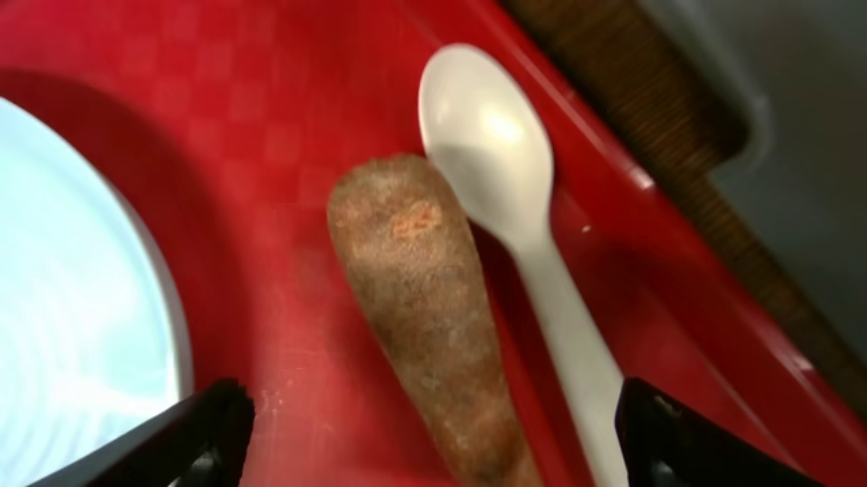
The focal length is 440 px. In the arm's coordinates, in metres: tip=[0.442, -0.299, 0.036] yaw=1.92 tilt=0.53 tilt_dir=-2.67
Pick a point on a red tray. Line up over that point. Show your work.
Red tray: pixel (203, 110)
Going straight down, the gripper lands at: (432, 386)
Offset right in the picture ~ -0.077 m
Offset up in the picture ~ 0.079 m
Picture right, in the arm's axes = (cos(yaw), sin(yaw)) = (cos(1.92), sin(1.92)) = (-0.342, 0.940)
Picture up, in the arm's axes = (-sin(yaw), cos(yaw)) = (-0.940, -0.342)
Move = offset right * picture right + offset up * picture up = -0.077 * (-0.342, 0.940) + 0.079 * (-0.940, -0.342) = (-0.048, -0.099) m
Goal = tip + move = (0.442, -0.299) + (-0.048, -0.099) = (0.394, -0.398) m
Length of the move = sqrt((-0.048)**2 + (-0.099)**2) = 0.110 m
Already lined up (within 0.02 m)? 0.110 >= 0.02, so no
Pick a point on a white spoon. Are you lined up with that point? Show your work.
White spoon: pixel (501, 149)
Going straight down, the gripper lands at: (432, 386)
Offset right in the picture ~ 0.018 m
Offset up in the picture ~ 0.064 m
Picture right, in the arm's axes = (cos(yaw), sin(yaw)) = (cos(1.92), sin(1.92)) = (-0.342, 0.940)
Picture up, in the arm's axes = (-sin(yaw), cos(yaw)) = (-0.940, -0.342)
Move = offset right * picture right + offset up * picture up = 0.018 * (-0.342, 0.940) + 0.064 * (-0.940, -0.342) = (-0.066, -0.005) m
Goal = tip + move = (0.442, -0.299) + (-0.066, -0.005) = (0.376, -0.304) m
Length of the move = sqrt((-0.066)**2 + (-0.005)**2) = 0.066 m
Lined up (within 0.02 m)? 0.066 >= 0.02, so no
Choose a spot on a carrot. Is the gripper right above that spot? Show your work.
Carrot: pixel (427, 311)
Going straight down, the gripper lands at: (432, 386)
Offset right in the picture ~ -0.002 m
Offset up in the picture ~ 0.019 m
Picture right, in the arm's axes = (cos(yaw), sin(yaw)) = (cos(1.92), sin(1.92)) = (-0.342, 0.940)
Picture up, in the arm's axes = (-sin(yaw), cos(yaw)) = (-0.940, -0.342)
Move = offset right * picture right + offset up * picture up = -0.002 * (-0.342, 0.940) + 0.019 * (-0.940, -0.342) = (-0.017, -0.008) m
Goal = tip + move = (0.442, -0.299) + (-0.017, -0.008) = (0.425, -0.307) m
Length of the move = sqrt((-0.017)**2 + (-0.008)**2) = 0.019 m
Lined up (within 0.02 m)? 0.019 < 0.02, so yes
